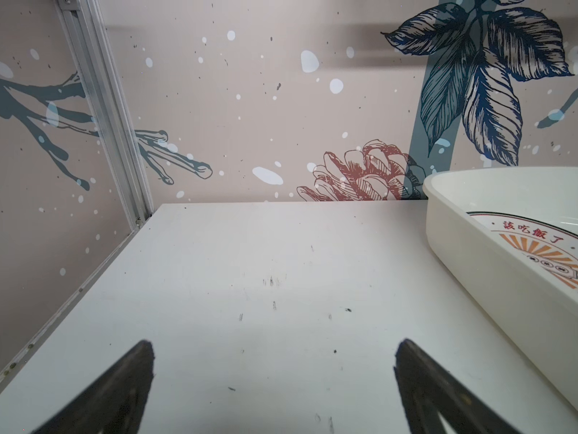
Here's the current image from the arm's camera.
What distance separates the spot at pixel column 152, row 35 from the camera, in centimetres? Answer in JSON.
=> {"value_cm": 37.8}
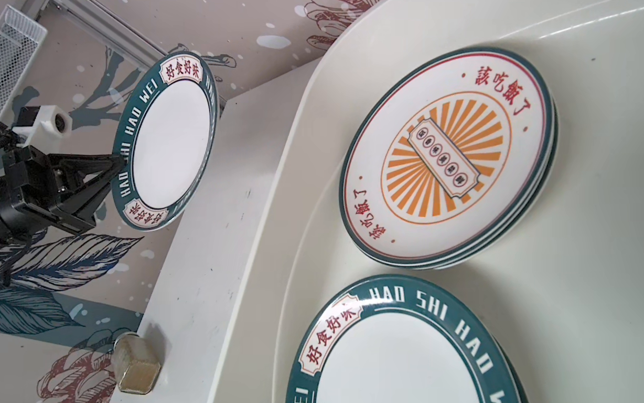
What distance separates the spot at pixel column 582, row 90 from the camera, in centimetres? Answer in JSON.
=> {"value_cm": 26.1}
